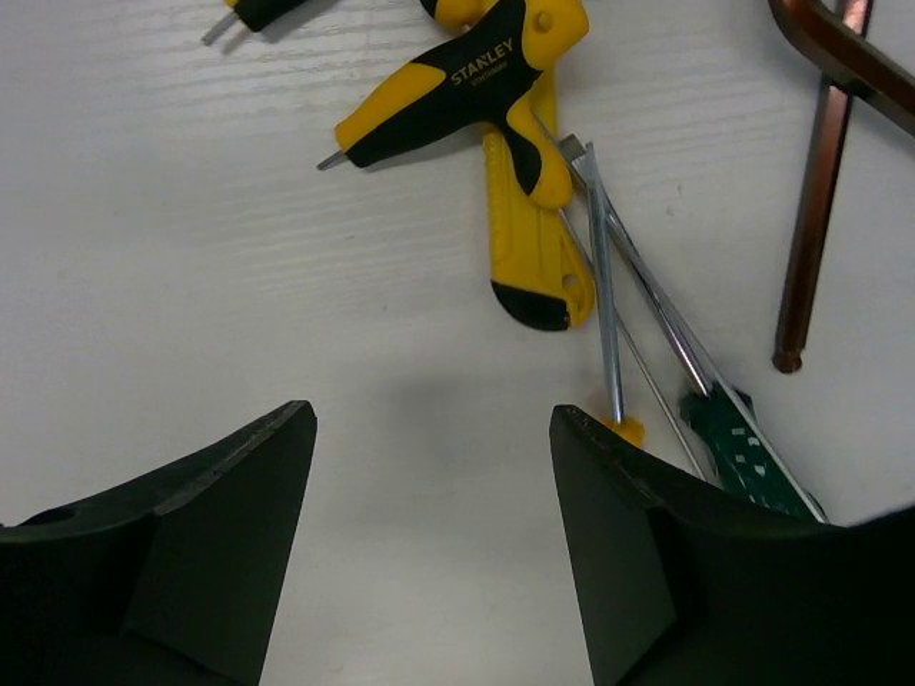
To help someone find the brown hex key seen at (827, 39), should I tell them to look left of the yellow-handled screwdriver seen at (475, 79) in the image?
no
Which way would a fan aimed from the brown hex key seen at (827, 39) at the yellow-handled screwdriver seen at (475, 79) push the air, left or right as seen by the camera?
left
